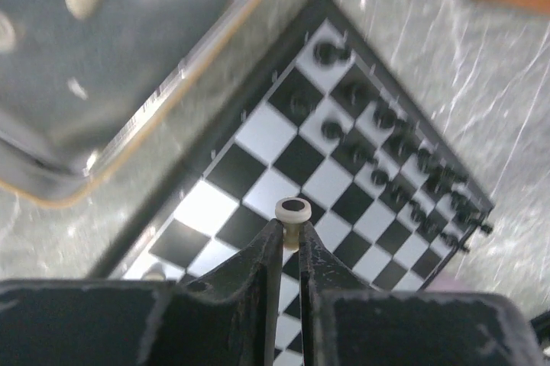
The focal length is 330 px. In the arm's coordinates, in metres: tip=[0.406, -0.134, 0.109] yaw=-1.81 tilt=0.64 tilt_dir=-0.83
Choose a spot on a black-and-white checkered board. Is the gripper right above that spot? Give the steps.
Black-and-white checkered board: at (277, 163)
Spot straight below the gripper: (247, 167)
Gap right in the image ≈ 0.022 m
Gap up in the image ≈ 0.000 m
Image right, in the arm's axes = (cos(yaw), sin(yaw)) = (cos(-1.81), sin(-1.81)) = (-0.237, -0.972)
Image up, in the arm's axes = (-sin(yaw), cos(yaw)) = (0.972, -0.237)
Move = gap right × image right + gap up × image up = 0.022 × (-0.237, -0.972) + 0.000 × (0.972, -0.237) = (-0.005, -0.021) m
Goal = tip + move = (0.406, -0.134) + (-0.005, -0.021) = (0.401, -0.155) m
Length of the move = √((-0.005)² + (-0.021)²) = 0.022 m
Lined up (within 0.02 m)? 0.022 ≥ 0.02, so no
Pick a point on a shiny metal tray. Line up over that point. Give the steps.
Shiny metal tray: at (90, 75)
Spot straight below the gripper: (247, 167)
Gap right in the image ≈ -0.084 m
Gap up in the image ≈ 0.060 m
Image right, in the arm's axes = (cos(yaw), sin(yaw)) = (cos(-1.81), sin(-1.81)) = (-0.237, -0.972)
Image up, in the arm's axes = (-sin(yaw), cos(yaw)) = (0.972, -0.237)
Move = gap right × image right + gap up × image up = -0.084 × (-0.237, -0.972) + 0.060 × (0.972, -0.237) = (0.078, 0.067) m
Goal = tip + move = (0.406, -0.134) + (0.078, 0.067) = (0.484, -0.067) m
Length of the move = √(0.078² + 0.067²) = 0.103 m
Lined up already (within 0.02 m)? 0.103 ≥ 0.02, so no
